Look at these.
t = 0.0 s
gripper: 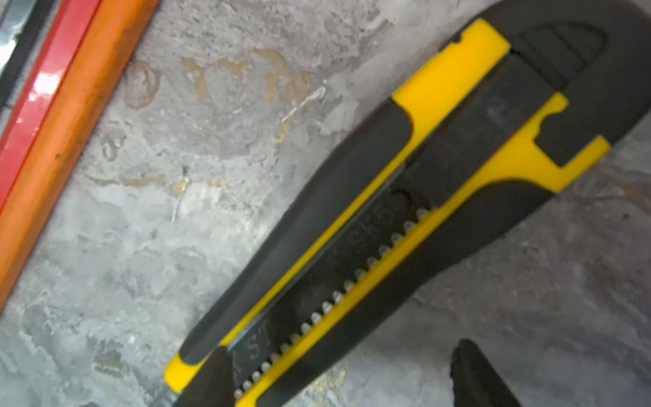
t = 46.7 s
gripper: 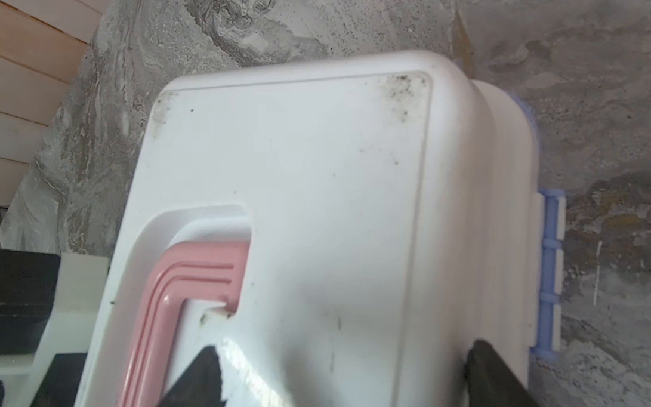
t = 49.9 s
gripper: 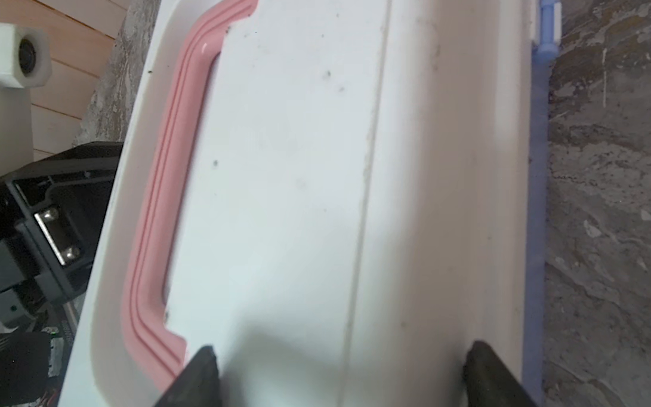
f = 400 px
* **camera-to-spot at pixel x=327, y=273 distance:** 3.4 inches
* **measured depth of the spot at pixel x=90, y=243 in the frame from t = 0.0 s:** 5.2 inches
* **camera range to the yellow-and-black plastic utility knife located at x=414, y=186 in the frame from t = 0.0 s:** 3.6 inches
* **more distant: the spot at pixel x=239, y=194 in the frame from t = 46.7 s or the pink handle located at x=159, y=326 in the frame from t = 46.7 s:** The pink handle located at x=159, y=326 in the frame from t = 46.7 s
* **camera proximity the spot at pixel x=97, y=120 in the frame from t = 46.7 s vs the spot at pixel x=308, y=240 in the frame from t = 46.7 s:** The spot at pixel x=308, y=240 in the frame from t = 46.7 s
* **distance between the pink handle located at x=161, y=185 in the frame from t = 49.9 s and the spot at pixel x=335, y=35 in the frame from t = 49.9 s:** 3.5 inches
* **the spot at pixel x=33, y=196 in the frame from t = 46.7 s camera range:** 21.0 inches
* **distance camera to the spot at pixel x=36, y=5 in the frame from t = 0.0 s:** 4.3 inches
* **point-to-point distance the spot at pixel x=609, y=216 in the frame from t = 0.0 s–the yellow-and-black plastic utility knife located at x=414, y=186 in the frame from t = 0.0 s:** 1.9 inches
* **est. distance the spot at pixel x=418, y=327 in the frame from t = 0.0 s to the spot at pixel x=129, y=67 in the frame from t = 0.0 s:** 4.2 inches
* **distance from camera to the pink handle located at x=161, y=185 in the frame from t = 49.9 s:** 6.0 inches
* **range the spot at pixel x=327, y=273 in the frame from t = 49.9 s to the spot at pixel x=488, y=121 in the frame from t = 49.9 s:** 2.3 inches
